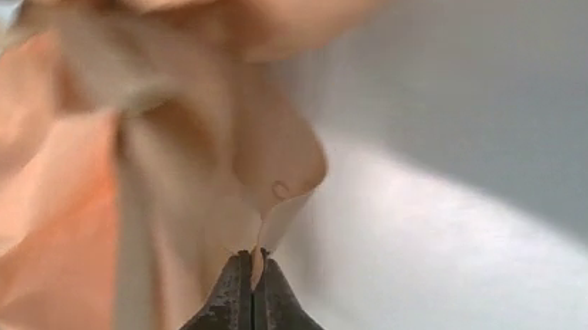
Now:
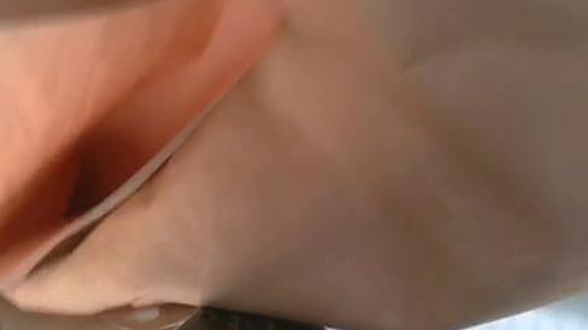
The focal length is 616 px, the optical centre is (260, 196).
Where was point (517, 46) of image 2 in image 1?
out of view
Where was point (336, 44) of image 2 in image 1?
out of view
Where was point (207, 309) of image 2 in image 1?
on the gripper
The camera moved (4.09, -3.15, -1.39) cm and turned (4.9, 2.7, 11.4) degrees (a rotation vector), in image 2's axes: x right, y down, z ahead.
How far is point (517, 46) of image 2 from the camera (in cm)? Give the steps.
Same point in image 1: out of view, so can't triangulate
Depth ≈ 10.0 cm
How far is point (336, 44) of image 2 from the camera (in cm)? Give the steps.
Same point in image 1: out of view, so can't triangulate
Depth ≈ 10.9 cm
